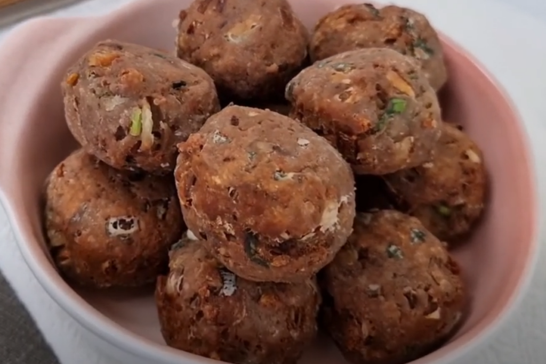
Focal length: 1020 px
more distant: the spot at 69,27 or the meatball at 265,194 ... the spot at 69,27
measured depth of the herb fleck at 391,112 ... 24.8 centimeters
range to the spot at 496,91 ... 28.7 centimeters
